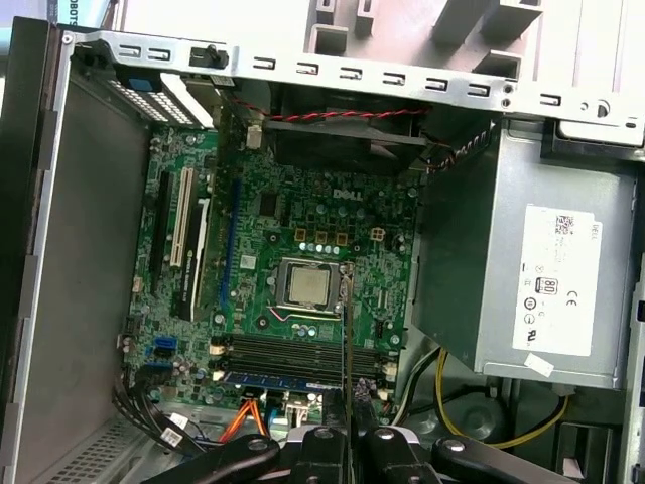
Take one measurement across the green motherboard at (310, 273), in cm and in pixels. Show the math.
Actual size ≈ 24.3 cm
Edges: (137, 249), (408, 287)
Size in pixels = sqrt((408 - 137)^2 + (287 - 249)^2) = 274 px
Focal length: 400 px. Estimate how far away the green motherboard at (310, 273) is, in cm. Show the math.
Depth = focal length * actual size / size in pixels = 400 * 24.3 / 274 = 35.5 cm
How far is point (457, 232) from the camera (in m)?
0.268
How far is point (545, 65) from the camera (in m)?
0.376
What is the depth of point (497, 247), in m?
0.215
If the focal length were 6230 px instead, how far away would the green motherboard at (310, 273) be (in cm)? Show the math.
Depth = focal length * actual size / size in pixels = 6230 * 24.3 / 274 = 552.5 cm
